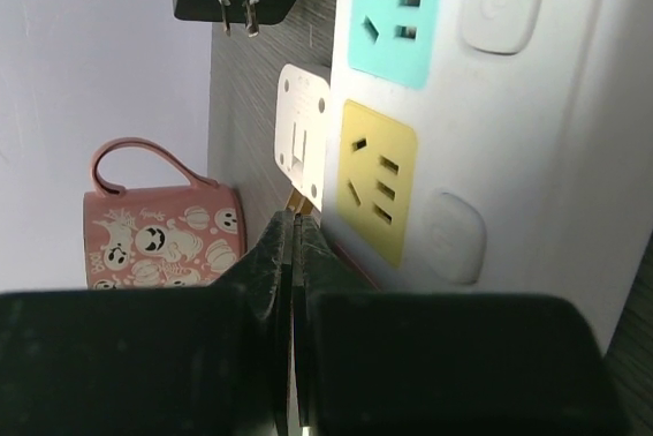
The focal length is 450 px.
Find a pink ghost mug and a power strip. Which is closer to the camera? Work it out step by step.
Pink ghost mug: pixel (160, 235), depth ~ 33.3 cm
Power strip: pixel (514, 47), depth ~ 7.1 cm
Compare the depths: 7.1 < 33.3
Answer: power strip
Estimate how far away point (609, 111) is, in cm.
6.4
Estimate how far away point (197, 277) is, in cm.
35.1
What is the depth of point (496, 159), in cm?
7.6
